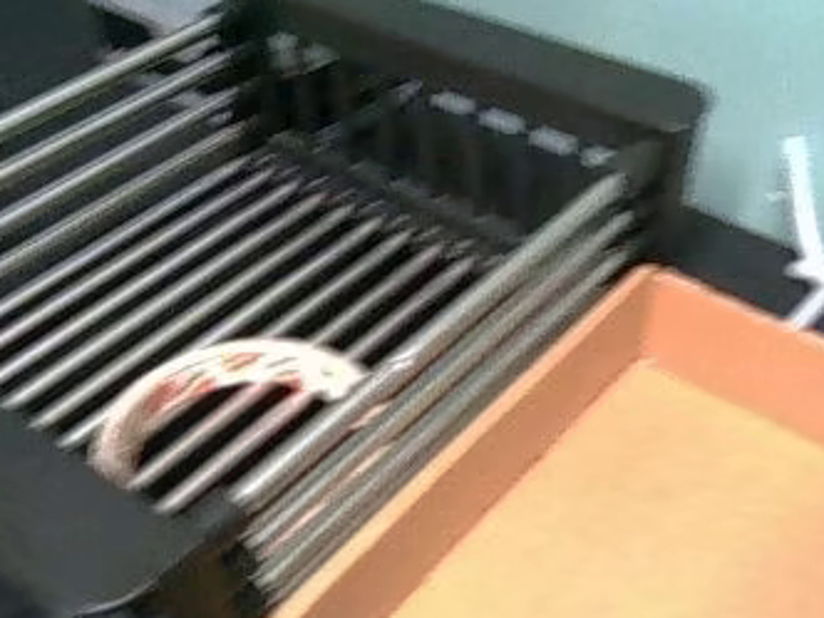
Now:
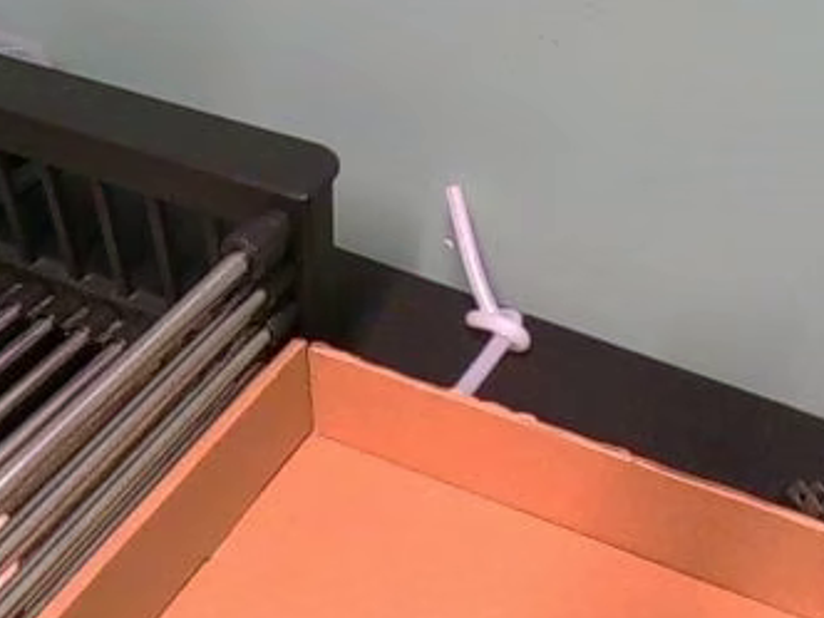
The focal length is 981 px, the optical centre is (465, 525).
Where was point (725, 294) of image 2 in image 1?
out of view
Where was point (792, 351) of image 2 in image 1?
out of view
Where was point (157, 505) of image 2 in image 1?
[518, 396]
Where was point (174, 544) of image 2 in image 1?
[522, 437]
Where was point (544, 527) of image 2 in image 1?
out of view
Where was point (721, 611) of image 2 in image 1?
out of view
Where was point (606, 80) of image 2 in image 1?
out of view
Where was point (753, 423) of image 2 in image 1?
out of view
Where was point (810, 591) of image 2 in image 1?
out of view
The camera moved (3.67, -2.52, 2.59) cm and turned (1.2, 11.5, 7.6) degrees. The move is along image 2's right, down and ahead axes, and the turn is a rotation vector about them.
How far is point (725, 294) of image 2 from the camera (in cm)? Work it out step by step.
Match in image 1: out of view, so can't triangulate
Depth ≈ 36.1 cm
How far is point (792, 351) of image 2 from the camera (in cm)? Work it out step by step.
Match in image 1: out of view, so can't triangulate
Depth ≈ 36.4 cm
